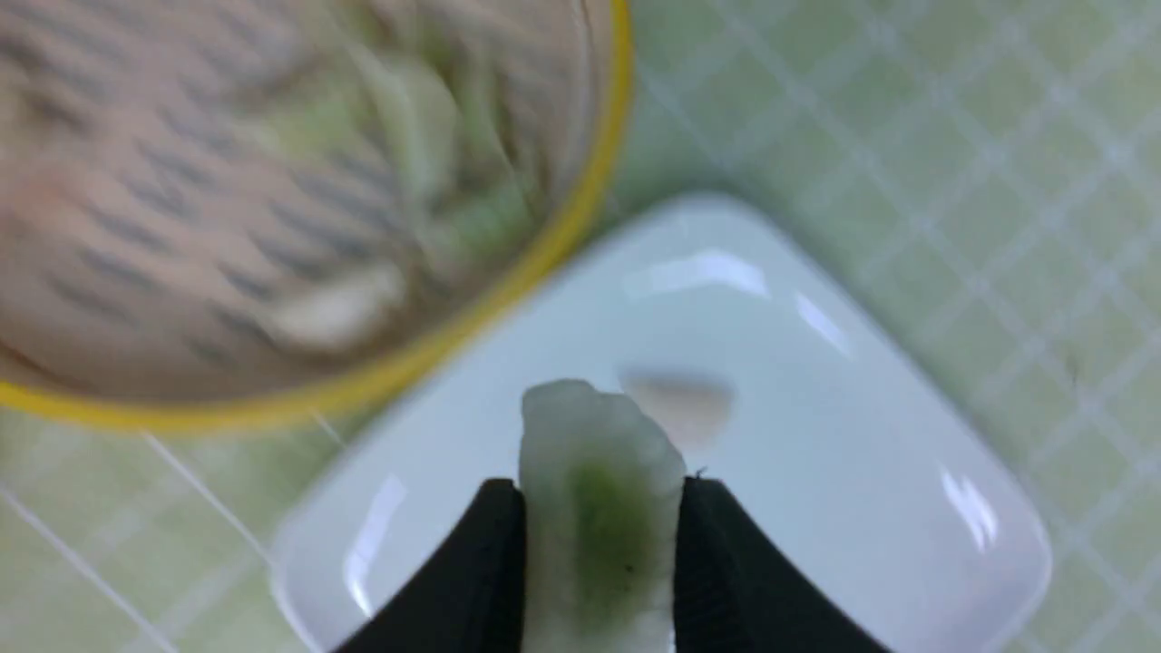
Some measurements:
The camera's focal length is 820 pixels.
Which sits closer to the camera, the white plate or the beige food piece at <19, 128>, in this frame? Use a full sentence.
Out of the white plate and the beige food piece at <19, 128>, closest to the camera is the beige food piece.
